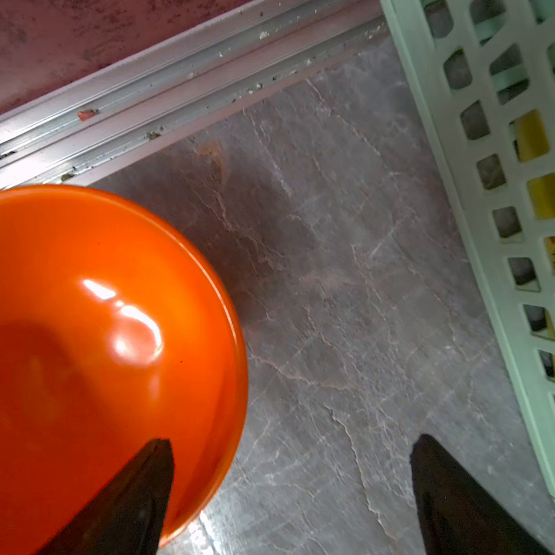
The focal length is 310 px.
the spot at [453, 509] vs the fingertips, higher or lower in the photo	lower
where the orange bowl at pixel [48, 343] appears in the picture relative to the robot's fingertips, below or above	above
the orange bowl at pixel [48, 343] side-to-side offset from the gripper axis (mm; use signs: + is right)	-104
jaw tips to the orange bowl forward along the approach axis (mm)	45
